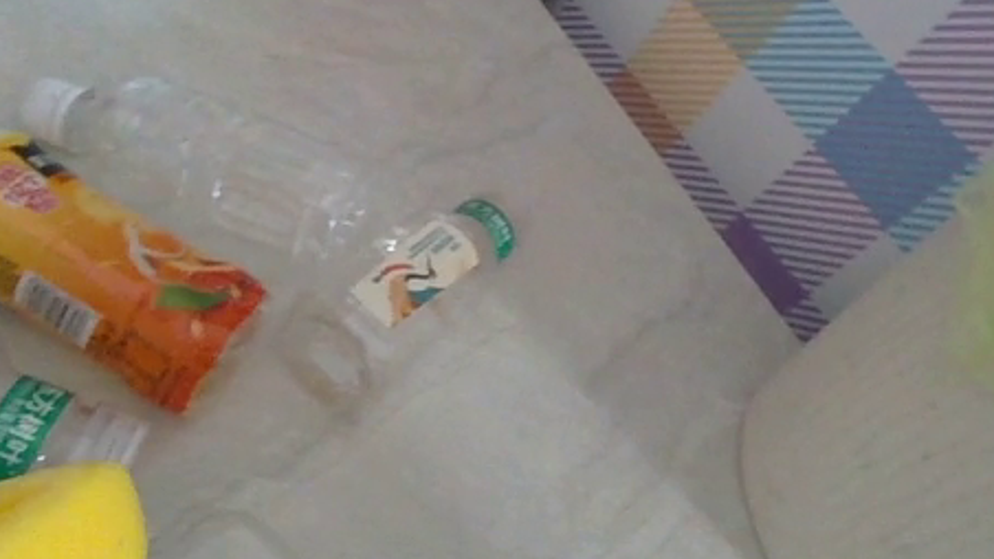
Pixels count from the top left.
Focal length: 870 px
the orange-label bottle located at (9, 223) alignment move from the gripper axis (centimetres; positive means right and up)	(-21.2, -8.5)
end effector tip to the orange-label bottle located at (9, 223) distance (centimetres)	31.6
